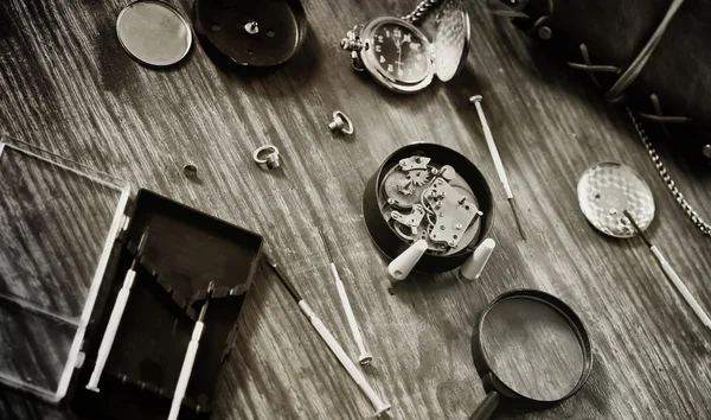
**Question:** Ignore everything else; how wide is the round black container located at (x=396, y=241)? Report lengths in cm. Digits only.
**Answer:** 6.5

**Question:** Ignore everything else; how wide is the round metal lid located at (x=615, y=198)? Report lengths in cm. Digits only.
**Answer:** 4.6

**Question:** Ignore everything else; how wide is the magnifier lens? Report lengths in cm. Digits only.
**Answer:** 5.7

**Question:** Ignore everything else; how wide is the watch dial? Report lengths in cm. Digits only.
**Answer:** 3.7

